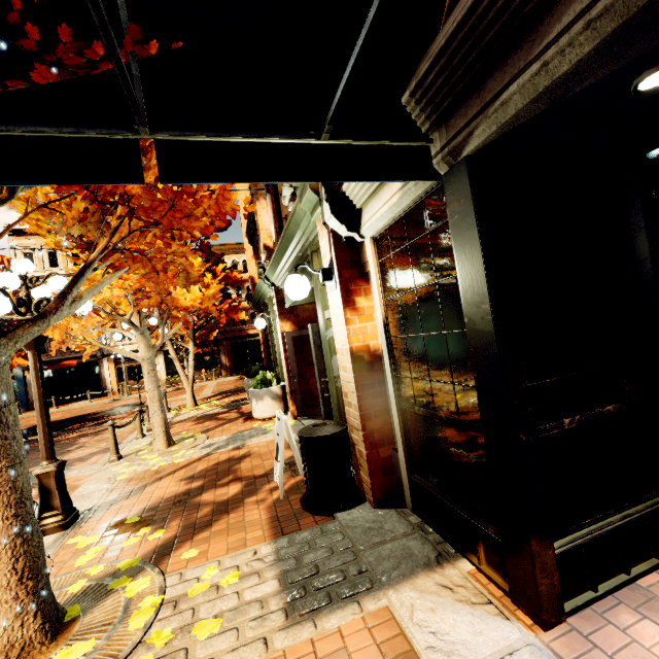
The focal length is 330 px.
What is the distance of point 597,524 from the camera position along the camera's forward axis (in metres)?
2.29

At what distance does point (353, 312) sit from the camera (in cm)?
378

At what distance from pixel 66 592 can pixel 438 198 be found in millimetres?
4783

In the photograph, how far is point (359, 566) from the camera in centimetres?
283

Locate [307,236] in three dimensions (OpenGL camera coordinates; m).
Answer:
(-0.34, 1.41, -4.99)

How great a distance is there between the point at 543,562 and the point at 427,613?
0.86 meters

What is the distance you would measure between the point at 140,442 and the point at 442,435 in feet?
28.1

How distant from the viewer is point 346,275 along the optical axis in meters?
3.79

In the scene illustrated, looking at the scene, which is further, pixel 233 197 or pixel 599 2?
pixel 233 197

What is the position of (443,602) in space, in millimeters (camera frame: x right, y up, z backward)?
(808, -1941, -2340)

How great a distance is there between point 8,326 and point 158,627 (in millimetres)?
30587

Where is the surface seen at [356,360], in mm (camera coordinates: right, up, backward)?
(311, -358, -3754)

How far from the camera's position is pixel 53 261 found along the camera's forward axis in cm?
2667

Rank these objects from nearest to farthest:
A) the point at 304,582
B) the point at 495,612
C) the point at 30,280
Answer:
the point at 495,612 → the point at 304,582 → the point at 30,280

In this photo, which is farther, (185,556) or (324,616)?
(185,556)

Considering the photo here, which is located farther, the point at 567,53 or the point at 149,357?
the point at 149,357

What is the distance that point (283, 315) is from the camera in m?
8.57

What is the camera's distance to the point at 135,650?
2.34m

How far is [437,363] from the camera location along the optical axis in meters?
2.80

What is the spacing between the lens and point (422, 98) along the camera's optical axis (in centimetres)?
213

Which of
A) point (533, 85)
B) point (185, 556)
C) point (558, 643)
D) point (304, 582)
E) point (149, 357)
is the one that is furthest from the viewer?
point (149, 357)

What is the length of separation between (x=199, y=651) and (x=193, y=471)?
13.2 feet

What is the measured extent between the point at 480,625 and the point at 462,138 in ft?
10.1
